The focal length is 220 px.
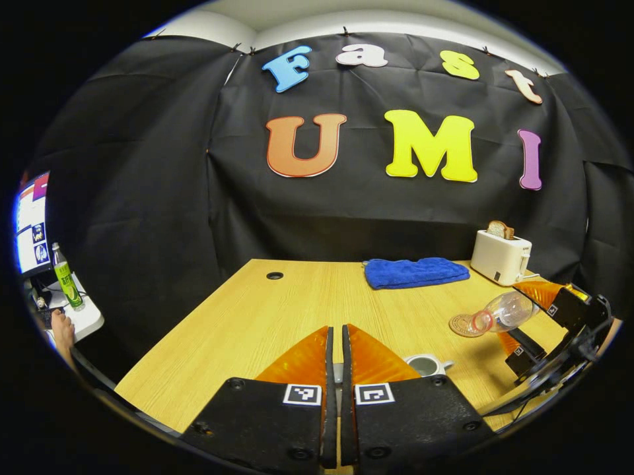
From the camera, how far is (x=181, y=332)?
317mm

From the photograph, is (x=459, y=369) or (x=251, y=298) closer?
(x=459, y=369)

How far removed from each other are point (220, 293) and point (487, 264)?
2.622ft

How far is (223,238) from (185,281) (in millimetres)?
256

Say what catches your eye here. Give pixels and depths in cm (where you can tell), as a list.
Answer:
- round coaster (463, 325): 32.0 cm
- bottle (504, 312)
- teapot (426, 364)
- white toaster (500, 257): 44.5 cm
- tabletop (261, 316): 40.9 cm
- blue cloth (415, 272): 55.9 cm

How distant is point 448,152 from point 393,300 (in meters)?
0.588

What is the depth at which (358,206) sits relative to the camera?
68.1 centimetres

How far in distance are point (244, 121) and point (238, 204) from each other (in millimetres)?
400

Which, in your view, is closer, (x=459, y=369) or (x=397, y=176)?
(x=459, y=369)

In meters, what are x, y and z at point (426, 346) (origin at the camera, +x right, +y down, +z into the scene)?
(0.188, 0.221, 0.289)

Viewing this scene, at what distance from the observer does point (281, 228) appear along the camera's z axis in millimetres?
762

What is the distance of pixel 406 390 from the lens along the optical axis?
5.7 centimetres

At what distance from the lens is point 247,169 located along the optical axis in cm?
74.0

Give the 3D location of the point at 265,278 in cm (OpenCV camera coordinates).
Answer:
(-15.7, 13.8, 60.7)

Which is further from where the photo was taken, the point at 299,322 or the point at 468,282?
the point at 468,282

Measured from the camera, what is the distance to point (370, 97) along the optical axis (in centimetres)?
61.0

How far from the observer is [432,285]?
51.9cm

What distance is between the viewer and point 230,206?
31.36 inches
